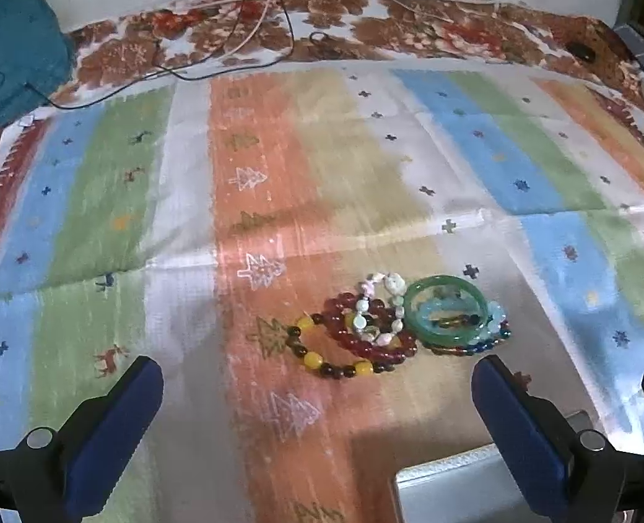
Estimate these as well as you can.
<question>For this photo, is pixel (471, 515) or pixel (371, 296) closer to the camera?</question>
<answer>Pixel (471, 515).</answer>
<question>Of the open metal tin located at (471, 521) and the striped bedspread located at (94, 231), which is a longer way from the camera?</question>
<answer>The striped bedspread.</answer>
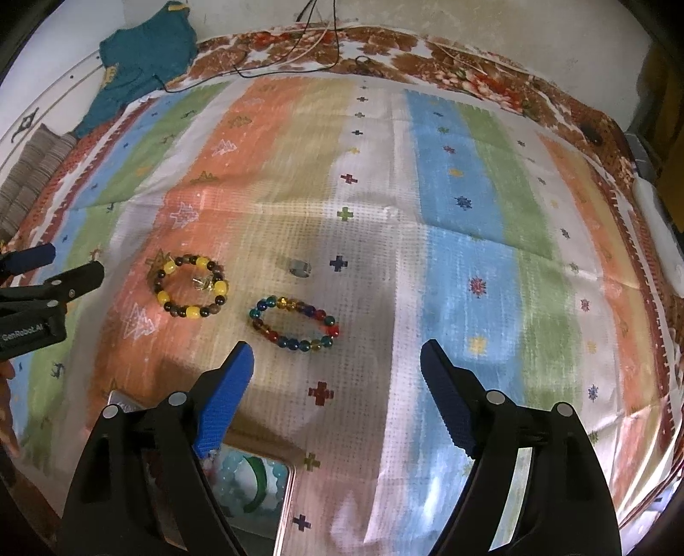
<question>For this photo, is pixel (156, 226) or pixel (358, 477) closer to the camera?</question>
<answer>Pixel (358, 477).</answer>
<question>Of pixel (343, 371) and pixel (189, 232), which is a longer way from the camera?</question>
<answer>Pixel (189, 232).</answer>
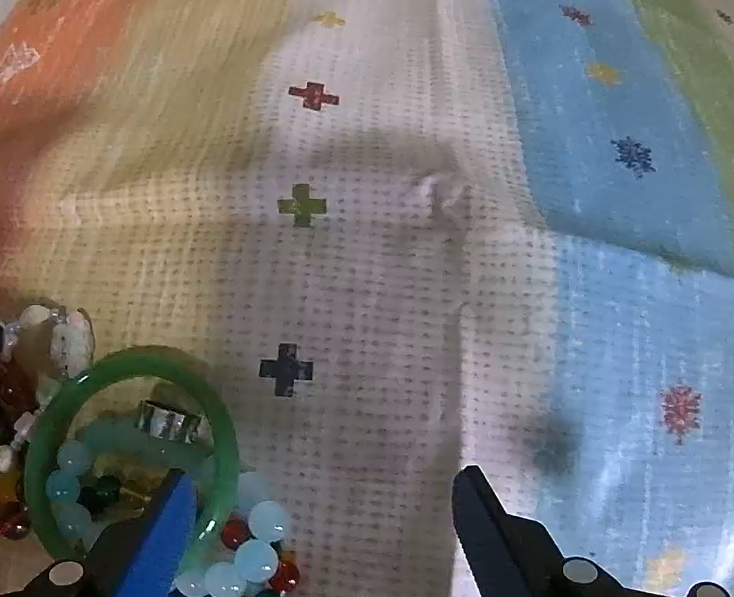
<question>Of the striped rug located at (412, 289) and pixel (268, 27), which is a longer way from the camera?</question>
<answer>Pixel (268, 27).</answer>
